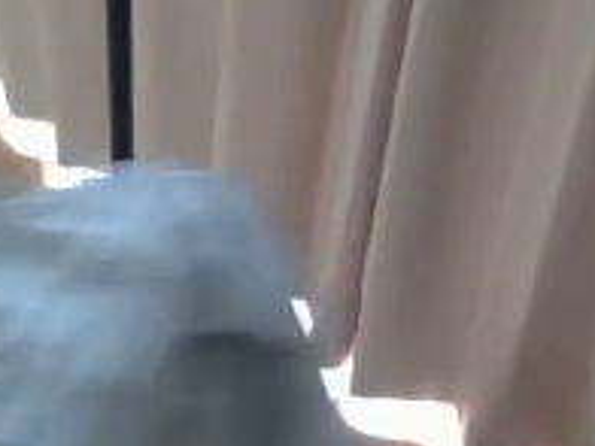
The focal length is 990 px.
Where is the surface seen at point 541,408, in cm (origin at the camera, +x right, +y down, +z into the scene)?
(27.2, 20.6, 107.2)

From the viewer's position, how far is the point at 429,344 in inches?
44.52

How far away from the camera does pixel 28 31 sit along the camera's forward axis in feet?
4.22

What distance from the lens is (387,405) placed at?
118.4 cm

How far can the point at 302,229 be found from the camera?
1.17 metres

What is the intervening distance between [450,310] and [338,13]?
34.7 centimetres

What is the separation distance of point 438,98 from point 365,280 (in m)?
0.27

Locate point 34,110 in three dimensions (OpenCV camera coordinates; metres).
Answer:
(-0.351, -0.149, 1.372)

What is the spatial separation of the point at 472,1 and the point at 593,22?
0.358 ft

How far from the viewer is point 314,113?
1.05 metres

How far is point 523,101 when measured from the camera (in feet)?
2.98

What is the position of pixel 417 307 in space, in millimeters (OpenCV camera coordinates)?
(136, 96, 1101)

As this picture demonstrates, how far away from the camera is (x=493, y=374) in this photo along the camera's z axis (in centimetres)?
109.0

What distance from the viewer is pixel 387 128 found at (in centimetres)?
101.4

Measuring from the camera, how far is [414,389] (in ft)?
3.87

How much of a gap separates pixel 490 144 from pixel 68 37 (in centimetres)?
59.6
